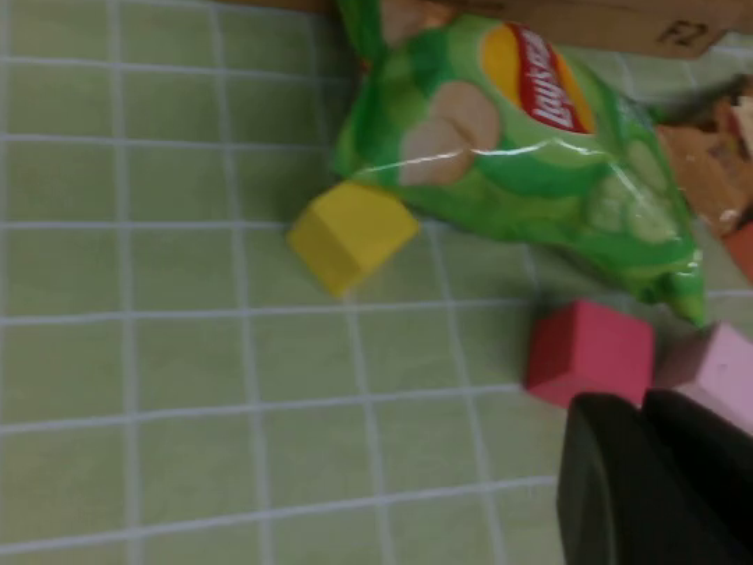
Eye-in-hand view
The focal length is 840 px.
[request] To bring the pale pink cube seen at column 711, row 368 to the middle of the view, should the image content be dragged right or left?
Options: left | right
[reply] left
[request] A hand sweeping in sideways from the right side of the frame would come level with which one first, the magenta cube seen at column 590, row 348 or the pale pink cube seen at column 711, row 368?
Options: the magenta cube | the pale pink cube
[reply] the pale pink cube
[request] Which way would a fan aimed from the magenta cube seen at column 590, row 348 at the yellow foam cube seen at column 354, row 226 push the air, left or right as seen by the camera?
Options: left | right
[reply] left
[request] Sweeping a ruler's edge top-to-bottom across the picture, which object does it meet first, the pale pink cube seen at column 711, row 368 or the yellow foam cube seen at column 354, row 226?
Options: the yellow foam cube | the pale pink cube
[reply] the yellow foam cube
